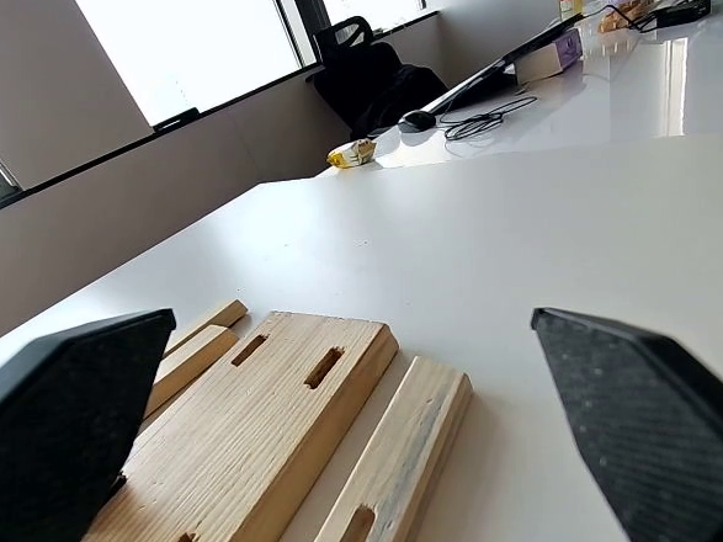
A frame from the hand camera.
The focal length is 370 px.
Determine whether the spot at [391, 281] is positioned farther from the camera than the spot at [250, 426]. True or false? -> True.
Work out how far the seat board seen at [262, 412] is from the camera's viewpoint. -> The seat board seen at [262, 412] sits about 234 mm away.
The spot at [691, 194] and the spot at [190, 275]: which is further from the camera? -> That's the spot at [190, 275].
